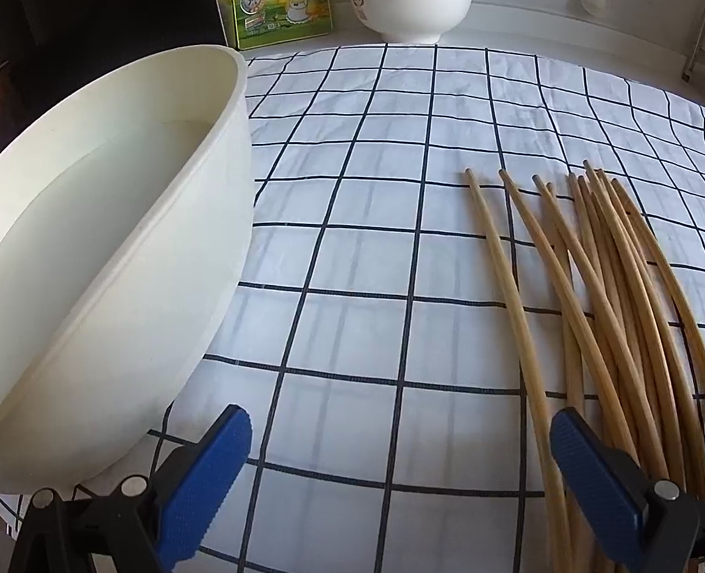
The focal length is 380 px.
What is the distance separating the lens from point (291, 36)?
1.298 feet

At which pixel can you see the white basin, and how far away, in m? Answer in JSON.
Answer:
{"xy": [85, 262], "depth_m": 0.165}

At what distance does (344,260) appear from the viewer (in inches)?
6.84

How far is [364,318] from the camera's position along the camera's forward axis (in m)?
0.154

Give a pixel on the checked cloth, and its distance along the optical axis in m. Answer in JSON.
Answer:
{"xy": [378, 237], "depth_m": 0.180}

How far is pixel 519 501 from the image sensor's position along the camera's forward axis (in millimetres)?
103

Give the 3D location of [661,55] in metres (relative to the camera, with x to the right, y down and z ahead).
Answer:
(0.438, -0.360, 0.327)

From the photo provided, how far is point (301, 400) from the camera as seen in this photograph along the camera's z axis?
13.7 centimetres

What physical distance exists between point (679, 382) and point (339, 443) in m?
0.142

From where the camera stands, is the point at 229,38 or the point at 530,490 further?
the point at 229,38

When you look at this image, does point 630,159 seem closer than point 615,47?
Yes

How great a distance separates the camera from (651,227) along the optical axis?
0.167 m

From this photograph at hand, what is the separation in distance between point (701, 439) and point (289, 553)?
16.5 centimetres

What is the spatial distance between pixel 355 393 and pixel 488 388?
0.165 ft

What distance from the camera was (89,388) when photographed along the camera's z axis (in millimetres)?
83

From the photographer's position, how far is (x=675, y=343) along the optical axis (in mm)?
126

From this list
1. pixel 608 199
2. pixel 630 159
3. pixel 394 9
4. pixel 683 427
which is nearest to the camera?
pixel 683 427

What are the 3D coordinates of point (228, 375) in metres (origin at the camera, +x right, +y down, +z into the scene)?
(-0.052, 0.036, 0.146)

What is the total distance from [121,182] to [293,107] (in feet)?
0.471
